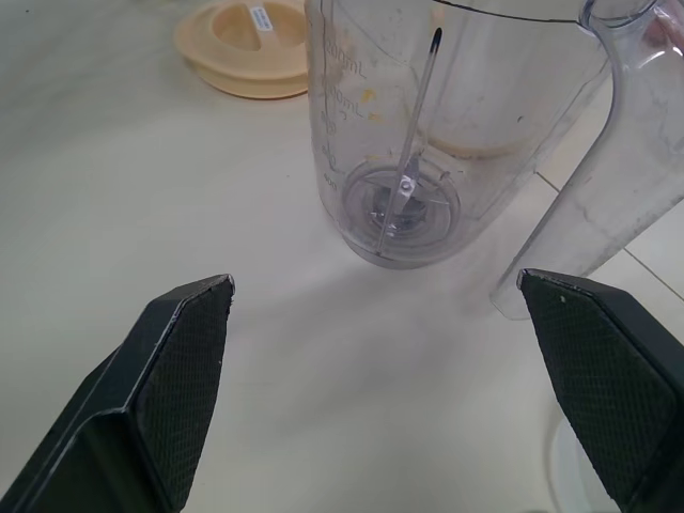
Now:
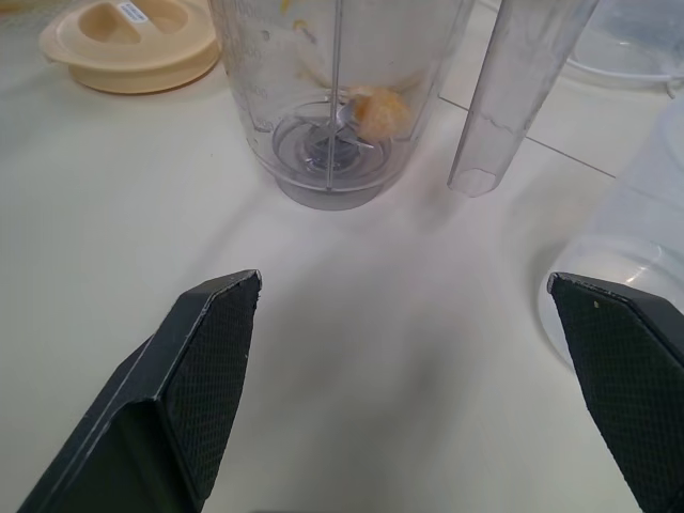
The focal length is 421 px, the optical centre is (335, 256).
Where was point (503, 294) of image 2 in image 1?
[521, 417]
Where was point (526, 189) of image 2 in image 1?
hidden
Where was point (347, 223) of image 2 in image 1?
[389, 287]
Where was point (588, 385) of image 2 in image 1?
on the gripper
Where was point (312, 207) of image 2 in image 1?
[361, 259]
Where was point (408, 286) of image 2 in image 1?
[423, 375]
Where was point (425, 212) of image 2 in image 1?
[473, 298]
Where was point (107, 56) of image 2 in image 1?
[225, 58]
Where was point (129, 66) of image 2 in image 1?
[241, 73]
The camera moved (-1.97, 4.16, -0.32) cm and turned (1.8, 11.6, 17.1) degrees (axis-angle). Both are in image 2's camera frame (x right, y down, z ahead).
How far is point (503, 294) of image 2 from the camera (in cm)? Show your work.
Same point in image 1: (521, 417)
Lens distortion: small
Without the rotation = (521, 417) rotated by (-1.8, -11.6, -17.1) degrees = (466, 374)
Disparity in y = 374 - 294 = 80 px
Pixels from centre = 374 - 256 = 118 px
Depth = (focal length × move down - pixels from centre × move ahead) / disparity = (421 × 4.16 - 118 × (-0.32)) / 80 = (1751.36 - (-37.76)) / 80 = 1789.12 / 80 = 22.4 cm
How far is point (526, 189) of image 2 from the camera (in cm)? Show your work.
Same point in image 1: hidden, so can't triangulate
Estimated depth ≈ 27.0 cm
